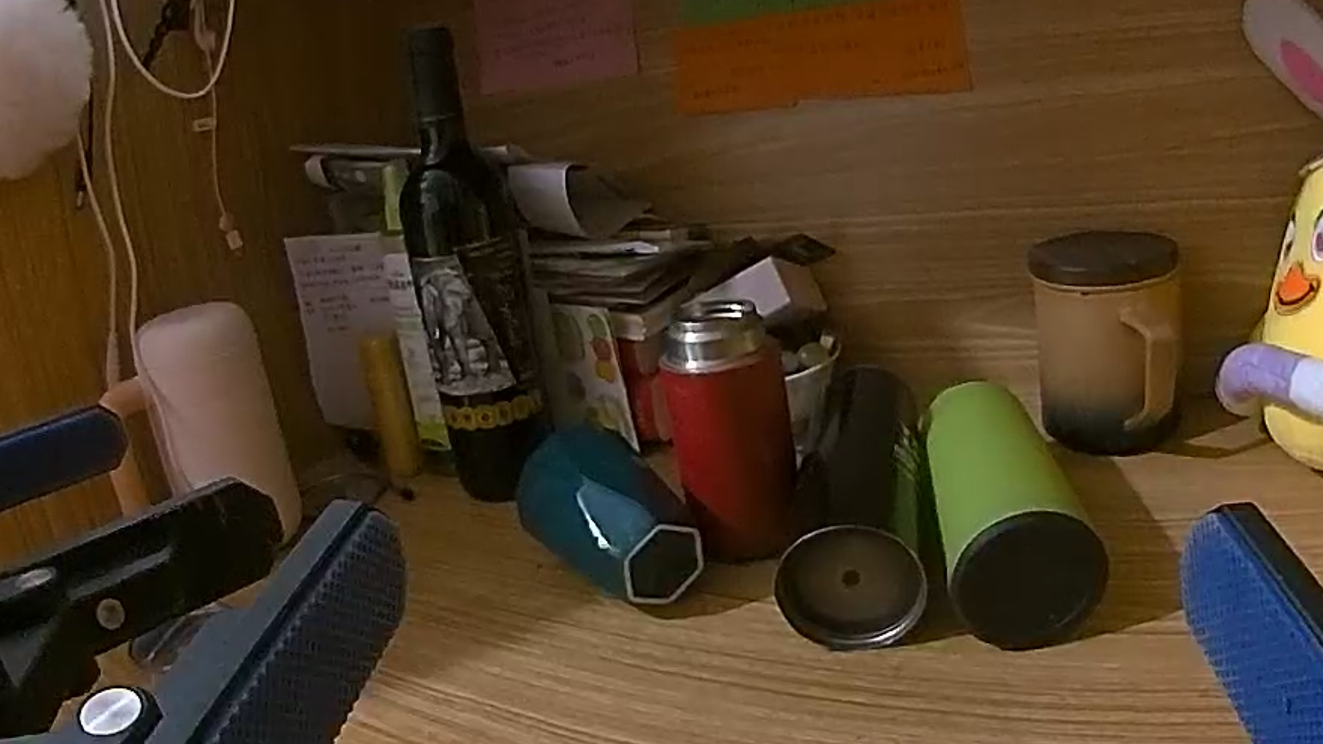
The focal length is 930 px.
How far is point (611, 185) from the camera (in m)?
0.70
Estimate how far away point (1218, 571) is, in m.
0.10
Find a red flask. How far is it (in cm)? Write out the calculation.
Location: (723, 426)
Edges: (709, 302), (747, 559)
Size in the image = sqrt((747 - 709)^2 + (559 - 302)^2) = 260 px
Real size: about 13.5 cm
Depth = focal length * real size / size in the image = 930 * 13.5 / 260 = 48.3 cm
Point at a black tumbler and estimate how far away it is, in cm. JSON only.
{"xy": [854, 532], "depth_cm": 37.0}
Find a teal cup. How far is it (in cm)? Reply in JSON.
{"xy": [602, 516], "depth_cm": 42.8}
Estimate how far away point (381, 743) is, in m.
0.33
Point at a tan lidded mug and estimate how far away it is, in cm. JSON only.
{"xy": [1102, 340], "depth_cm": 49.7}
